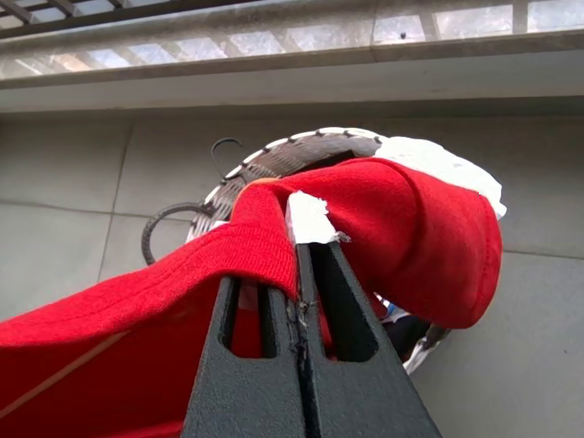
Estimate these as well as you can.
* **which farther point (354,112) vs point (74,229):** point (74,229)
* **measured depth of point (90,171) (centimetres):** 127.9
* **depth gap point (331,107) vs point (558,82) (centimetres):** 22.4
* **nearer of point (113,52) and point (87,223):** point (113,52)
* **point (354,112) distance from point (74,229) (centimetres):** 78.1
